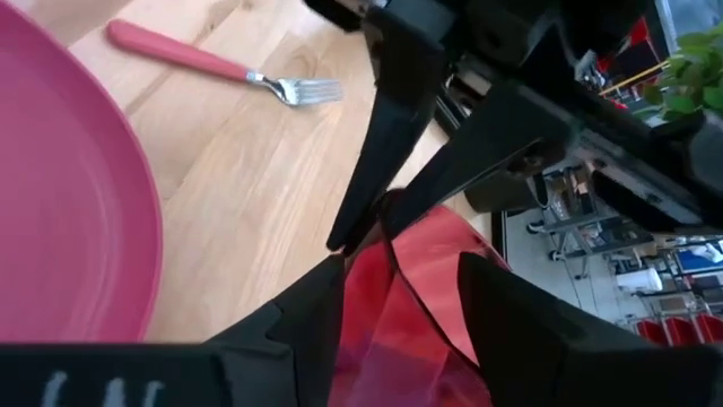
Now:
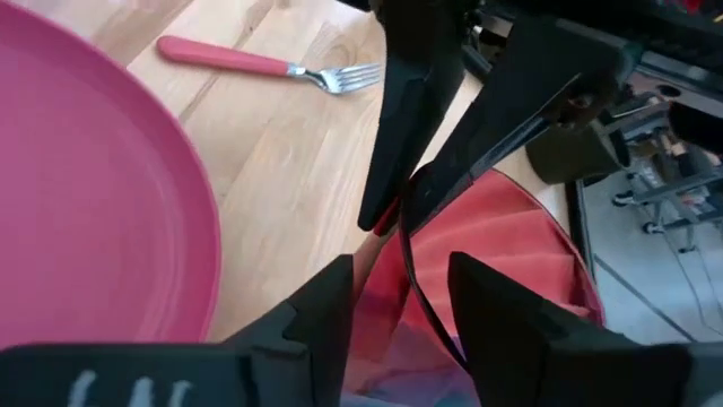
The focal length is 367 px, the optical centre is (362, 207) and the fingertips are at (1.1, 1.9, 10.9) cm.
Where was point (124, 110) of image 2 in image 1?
[63, 95]
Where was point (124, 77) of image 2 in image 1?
[67, 60]
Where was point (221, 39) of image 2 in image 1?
[180, 32]
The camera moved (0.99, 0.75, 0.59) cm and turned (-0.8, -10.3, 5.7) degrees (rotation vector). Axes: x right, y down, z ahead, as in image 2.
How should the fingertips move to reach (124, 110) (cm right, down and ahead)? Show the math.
Same point in image 1: (63, 95)
Lens distortion: small
With the camera's turn undone = (63, 95) rotated by (0.8, 10.3, -5.7) degrees = (150, 127)
Parallax in x = 150 - 124 = 26 px
Pixels from centre = 150 - 362 = -212 px
Depth = (focal length * move right - pixels from centre * move ahead) / parallax = (367 * 0.99 - (-212) * 0.59) / 26 = (363.33 - (-125.08)) / 26 = 488.41 / 26 = 18.8 cm
Right of the camera = (x - centre x) * depth / focal length = (124 - 362) * 18.8 / 367 = -12.2 cm
Down from the camera = (y - centre y) * depth / focal length = (110 - 207) * 18.8 / 367 = -5.0 cm
From the fingertips = (right, down, depth) - fingertips = (-12.2, -5.0, 18.8) - (1.1, 1.9, 10.9) = (-13.3, -6.9, 7.9) cm
Between the fingers? no
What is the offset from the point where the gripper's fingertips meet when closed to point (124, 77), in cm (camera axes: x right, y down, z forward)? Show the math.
Same point in image 1: (67, 60)
Lens distortion: small
With the camera's turn undone = (67, 60) rotated by (0.8, 10.3, -5.7) degrees = (150, 95)
Parallax in x = 150 - 124 = 26 px
Pixels from centre = 150 - 362 = -212 px
Depth = (focal length * move right - pixels from centre * move ahead) / parallax = (367 * 0.99 - (-212) * 0.59) / 26 = (363.33 - (-125.08)) / 26 = 488.41 / 26 = 18.8 cm
Right of the camera = (x - centre x) * depth / focal length = (124 - 362) * 18.8 / 367 = -12.2 cm
Down from the camera = (y - centre y) * depth / focal length = (77 - 207) * 18.8 / 367 = -6.7 cm
From the fingertips = (right, down, depth) - fingertips = (-12.2, -6.7, 18.8) - (1.1, 1.9, 10.9) = (-13.3, -8.6, 7.9) cm
Between the fingers? no
